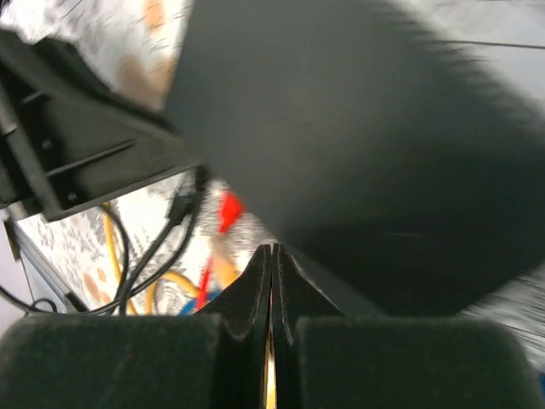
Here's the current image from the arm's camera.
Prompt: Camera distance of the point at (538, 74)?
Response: The camera is 10.6 cm from the point at (538, 74).

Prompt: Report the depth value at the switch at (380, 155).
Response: Approximately 11.8 cm.

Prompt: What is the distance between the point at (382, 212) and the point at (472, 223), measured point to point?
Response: roughly 2.8 cm

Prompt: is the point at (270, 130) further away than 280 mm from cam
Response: No

